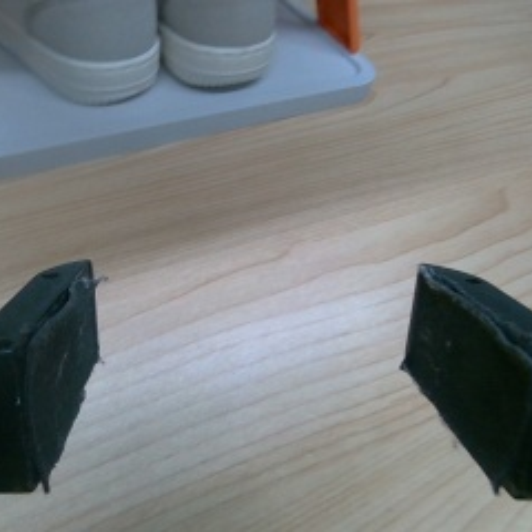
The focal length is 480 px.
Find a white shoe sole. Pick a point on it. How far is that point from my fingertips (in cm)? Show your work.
Where the fingertips would meet: at (247, 298), depth ≈ 11.4 cm
White shoe sole: at (205, 65), depth ≈ 24.1 cm
Ahead = object depth − fingertip depth = 24.1 − 11.4 = 12.7 cm
Right of the fingertips ≈ -1.0 cm
Down from the fingertips ≈ -10.8 cm
Straight-line distance = √(ahead² + right² + down²) = √(12.7² + (-1.0)² + (-10.8)²) = 16.7 cm
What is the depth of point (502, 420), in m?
0.072
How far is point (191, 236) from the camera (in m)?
0.207
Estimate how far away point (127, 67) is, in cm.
22.8
